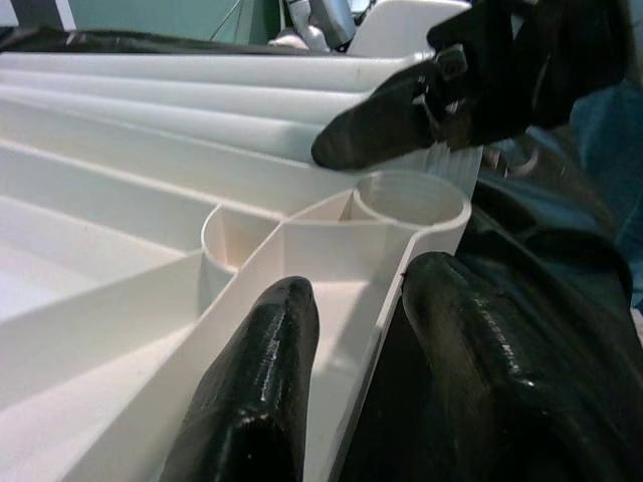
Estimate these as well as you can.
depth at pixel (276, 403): 2.4 inches
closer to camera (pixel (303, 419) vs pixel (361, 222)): pixel (303, 419)
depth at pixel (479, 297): 2.9 inches
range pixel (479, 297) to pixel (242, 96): 8.0 inches
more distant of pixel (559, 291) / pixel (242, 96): pixel (242, 96)
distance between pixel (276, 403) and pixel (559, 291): 7.3 inches
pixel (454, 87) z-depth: 6.5 inches
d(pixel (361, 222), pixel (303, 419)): 4.3 inches
